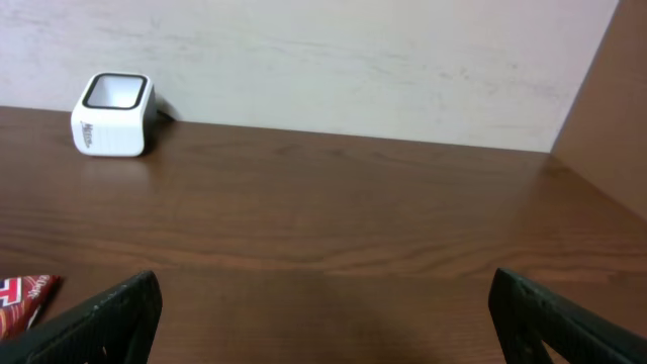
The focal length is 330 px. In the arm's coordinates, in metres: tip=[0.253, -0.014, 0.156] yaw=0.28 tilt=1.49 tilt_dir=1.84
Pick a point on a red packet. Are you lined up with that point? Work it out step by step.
Red packet: at (25, 291)
Spot straight below the gripper: below the picture
Error right in the picture ≈ -0.206 m
Error up in the picture ≈ 0.102 m
Picture right, in the arm's axes = (cos(yaw), sin(yaw)) = (cos(0.28), sin(0.28)) = (0.961, 0.276)
Picture up, in the arm's axes = (-sin(yaw), cos(yaw)) = (-0.276, 0.961)
Move = error right × picture right + error up × picture up = -0.206 × (0.961, 0.276) + 0.102 × (-0.276, 0.961) = (-0.226, 0.041) m
Target = tip + move = (0.253, -0.014) + (-0.226, 0.041) = (0.027, 0.027) m
Distance to move = √((-0.226)² + 0.041²) = 0.230 m
Lined up (within 0.02 m)? 0.230 ≥ 0.02, so no
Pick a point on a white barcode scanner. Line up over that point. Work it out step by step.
White barcode scanner: at (115, 109)
Spot straight below the gripper: below the picture
Error right in the picture ≈ -0.265 m
Error up in the picture ≈ 0.350 m
Picture right, in the arm's axes = (cos(yaw), sin(yaw)) = (cos(0.28), sin(0.28)) = (0.961, 0.276)
Picture up, in the arm's axes = (-sin(yaw), cos(yaw)) = (-0.276, 0.961)
Move = error right × picture right + error up × picture up = -0.265 × (0.961, 0.276) + 0.350 × (-0.276, 0.961) = (-0.351, 0.263) m
Target = tip + move = (0.253, -0.014) + (-0.351, 0.263) = (-0.098, 0.249) m
Distance to move = √((-0.351)² + 0.263²) = 0.439 m
Lined up before moving (within 0.02 m)? 0.439 ≥ 0.02, so no
